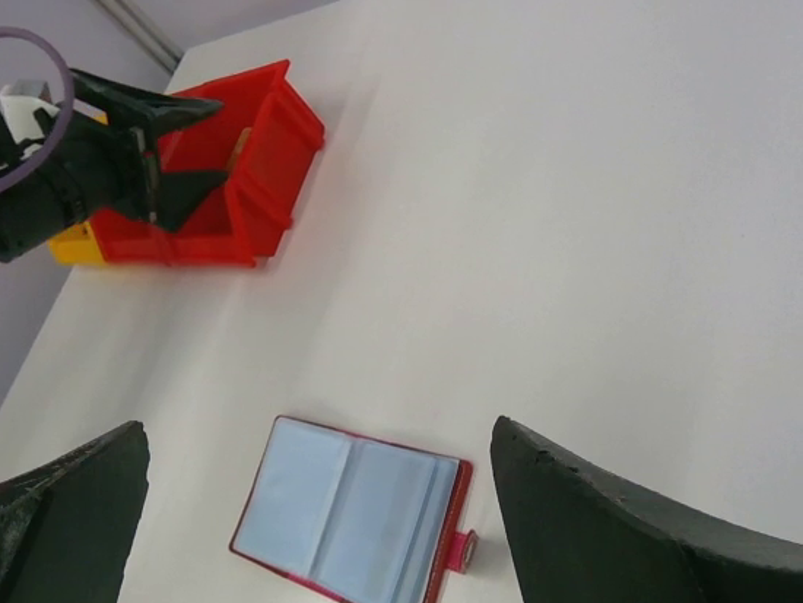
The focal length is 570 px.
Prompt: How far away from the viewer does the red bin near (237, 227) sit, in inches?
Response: 19.0 inches.

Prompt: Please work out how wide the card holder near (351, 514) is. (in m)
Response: 0.100 meters.

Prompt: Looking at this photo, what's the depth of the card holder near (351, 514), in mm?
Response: 364 millimeters.

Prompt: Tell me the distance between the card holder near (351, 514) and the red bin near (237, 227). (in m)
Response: 0.259 meters.

